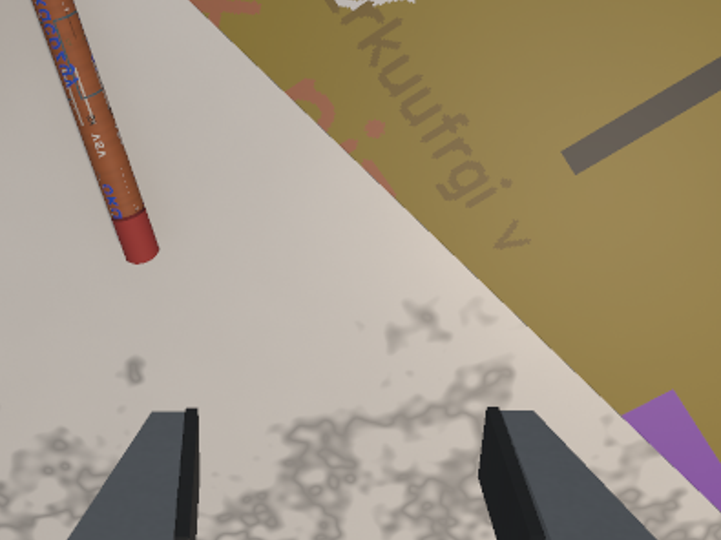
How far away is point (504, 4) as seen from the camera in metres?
0.252

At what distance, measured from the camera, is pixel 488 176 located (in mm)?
274

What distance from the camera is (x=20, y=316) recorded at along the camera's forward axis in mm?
283

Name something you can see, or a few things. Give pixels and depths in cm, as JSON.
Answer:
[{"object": "pen", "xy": [59, 22], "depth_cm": 23.6}]

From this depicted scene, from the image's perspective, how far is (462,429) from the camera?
31.2 centimetres

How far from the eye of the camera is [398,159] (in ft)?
0.884

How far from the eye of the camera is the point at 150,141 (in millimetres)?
261

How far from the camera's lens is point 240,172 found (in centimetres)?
26.7

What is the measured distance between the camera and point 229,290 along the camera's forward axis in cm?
28.4
